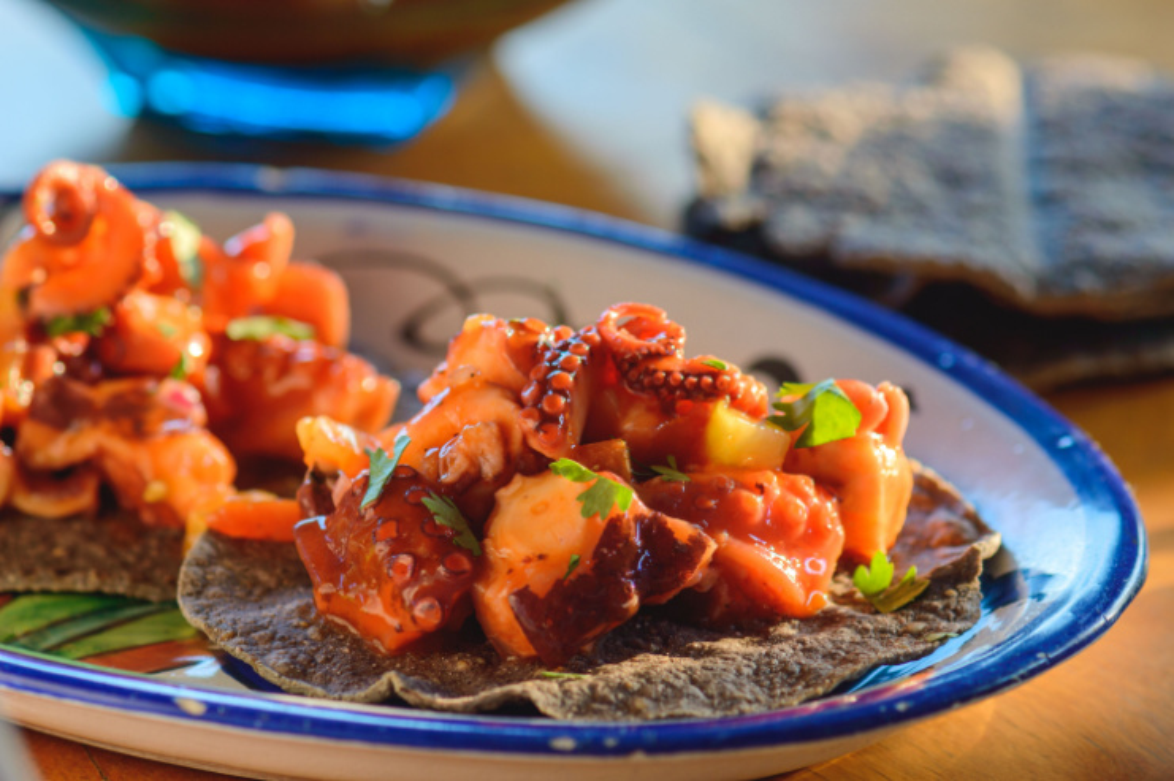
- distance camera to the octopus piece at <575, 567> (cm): 28
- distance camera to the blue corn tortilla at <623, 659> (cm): 28
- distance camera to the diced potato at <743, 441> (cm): 30
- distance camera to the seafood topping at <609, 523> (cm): 28
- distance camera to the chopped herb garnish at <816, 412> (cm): 30
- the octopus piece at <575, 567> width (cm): 4
